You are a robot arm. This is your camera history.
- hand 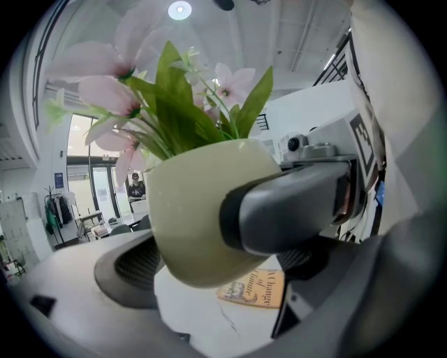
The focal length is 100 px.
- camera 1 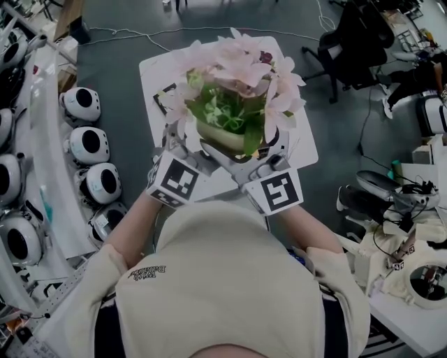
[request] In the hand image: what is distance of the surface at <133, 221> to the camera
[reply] 1.27 m
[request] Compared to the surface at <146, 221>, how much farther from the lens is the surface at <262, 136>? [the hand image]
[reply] 3.07 m
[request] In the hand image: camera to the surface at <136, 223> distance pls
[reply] 1.31 m
